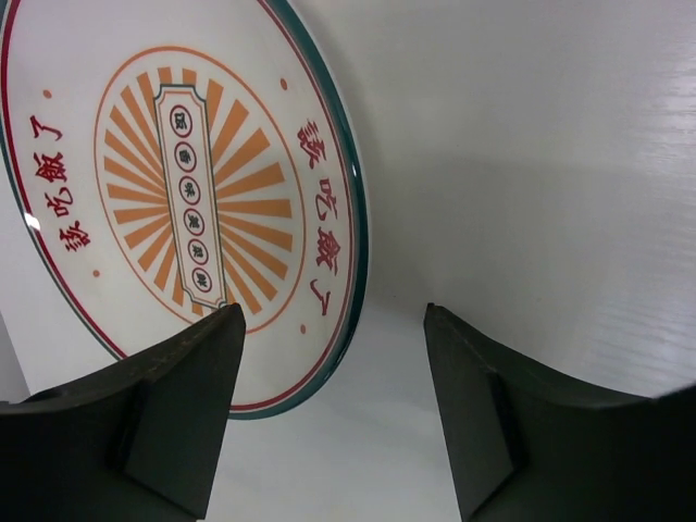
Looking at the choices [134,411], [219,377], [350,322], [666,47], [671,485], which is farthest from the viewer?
[350,322]

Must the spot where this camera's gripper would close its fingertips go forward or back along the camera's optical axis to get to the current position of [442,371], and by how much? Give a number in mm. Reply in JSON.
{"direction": "back", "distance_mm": 25}

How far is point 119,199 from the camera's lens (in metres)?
0.20

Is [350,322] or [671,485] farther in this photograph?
[350,322]

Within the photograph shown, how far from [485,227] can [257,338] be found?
4.42 inches

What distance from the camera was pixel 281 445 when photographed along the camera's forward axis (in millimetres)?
214

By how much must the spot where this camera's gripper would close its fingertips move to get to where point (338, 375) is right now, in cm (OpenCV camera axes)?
(0.1, 2.9, 3.0)

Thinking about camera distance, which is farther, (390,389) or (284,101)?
(390,389)

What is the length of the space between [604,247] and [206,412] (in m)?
0.12

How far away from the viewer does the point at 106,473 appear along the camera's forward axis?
0.07m

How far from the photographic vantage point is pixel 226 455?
0.24m

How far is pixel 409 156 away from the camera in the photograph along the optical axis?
0.13 metres

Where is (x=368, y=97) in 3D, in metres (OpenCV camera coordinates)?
(0.005, -0.051, 0.132)

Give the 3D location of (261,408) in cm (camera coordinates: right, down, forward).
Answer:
(-3.8, 6.2, 18.0)

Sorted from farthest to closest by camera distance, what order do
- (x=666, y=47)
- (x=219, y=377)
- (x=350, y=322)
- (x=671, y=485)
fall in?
(x=350, y=322)
(x=219, y=377)
(x=666, y=47)
(x=671, y=485)

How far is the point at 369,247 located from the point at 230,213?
0.07m

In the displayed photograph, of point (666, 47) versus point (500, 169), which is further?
point (500, 169)

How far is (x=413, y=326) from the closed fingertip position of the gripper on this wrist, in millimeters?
30

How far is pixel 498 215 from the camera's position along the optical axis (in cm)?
12.6

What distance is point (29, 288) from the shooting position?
0.948ft

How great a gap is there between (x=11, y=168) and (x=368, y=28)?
0.631ft

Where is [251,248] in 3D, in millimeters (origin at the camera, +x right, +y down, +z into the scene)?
(-41, -5, 174)

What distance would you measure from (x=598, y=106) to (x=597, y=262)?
0.136ft

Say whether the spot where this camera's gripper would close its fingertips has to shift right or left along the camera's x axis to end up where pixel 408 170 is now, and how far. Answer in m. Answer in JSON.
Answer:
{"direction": "right", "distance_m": 0.024}

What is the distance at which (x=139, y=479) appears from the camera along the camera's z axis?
76 mm

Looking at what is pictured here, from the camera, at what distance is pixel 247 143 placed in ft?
0.51

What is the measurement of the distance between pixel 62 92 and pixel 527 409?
224 millimetres
